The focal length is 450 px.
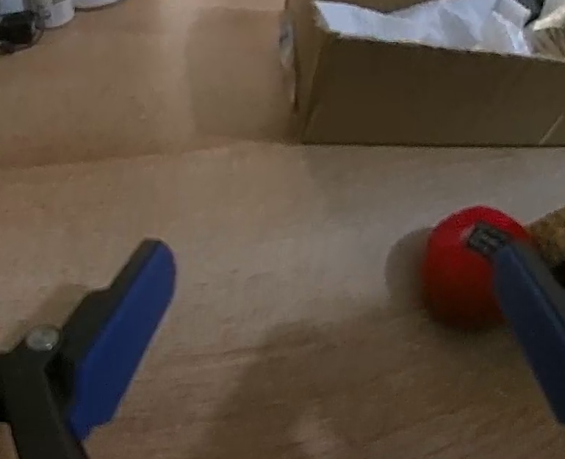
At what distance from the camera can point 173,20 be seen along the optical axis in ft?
0.904

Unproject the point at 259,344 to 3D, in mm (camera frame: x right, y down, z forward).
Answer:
(-9, 41, 158)

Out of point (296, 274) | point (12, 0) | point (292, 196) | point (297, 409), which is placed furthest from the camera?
point (12, 0)

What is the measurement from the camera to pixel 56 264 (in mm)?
163

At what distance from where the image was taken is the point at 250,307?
16.6cm

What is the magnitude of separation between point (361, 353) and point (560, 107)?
169 mm

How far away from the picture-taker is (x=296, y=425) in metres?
0.142

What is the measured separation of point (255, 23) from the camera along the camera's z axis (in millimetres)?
283

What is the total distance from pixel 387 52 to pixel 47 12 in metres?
0.223

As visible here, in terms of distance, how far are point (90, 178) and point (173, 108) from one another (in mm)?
61

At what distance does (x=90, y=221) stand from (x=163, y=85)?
0.314 feet

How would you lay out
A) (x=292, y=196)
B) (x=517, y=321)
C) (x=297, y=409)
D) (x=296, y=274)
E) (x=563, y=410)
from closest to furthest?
(x=563, y=410), (x=517, y=321), (x=297, y=409), (x=296, y=274), (x=292, y=196)

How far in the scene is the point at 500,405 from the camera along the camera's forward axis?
148mm

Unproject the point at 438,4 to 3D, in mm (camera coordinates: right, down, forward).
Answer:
(101, -144, 254)

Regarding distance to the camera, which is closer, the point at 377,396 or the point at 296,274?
the point at 377,396

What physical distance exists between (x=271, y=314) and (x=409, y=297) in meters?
0.055

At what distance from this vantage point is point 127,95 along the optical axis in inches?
8.84

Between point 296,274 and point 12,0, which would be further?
point 12,0

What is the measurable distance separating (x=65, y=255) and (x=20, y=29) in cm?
16.7

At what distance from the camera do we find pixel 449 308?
0.528ft

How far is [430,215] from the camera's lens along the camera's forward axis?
0.660 feet

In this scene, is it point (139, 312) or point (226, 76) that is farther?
point (226, 76)

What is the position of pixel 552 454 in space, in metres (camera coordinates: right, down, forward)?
(0.097, 0.094, 0.135)
